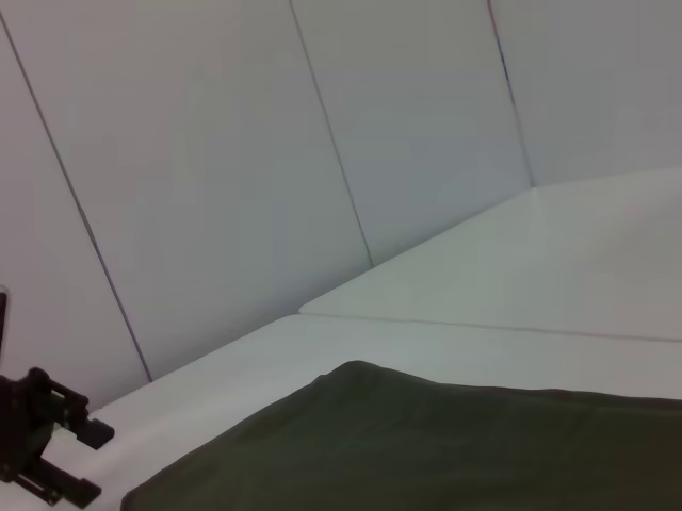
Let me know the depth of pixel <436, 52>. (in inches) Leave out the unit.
46
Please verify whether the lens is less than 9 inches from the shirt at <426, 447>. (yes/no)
no
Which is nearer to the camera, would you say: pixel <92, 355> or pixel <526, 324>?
pixel <526, 324>
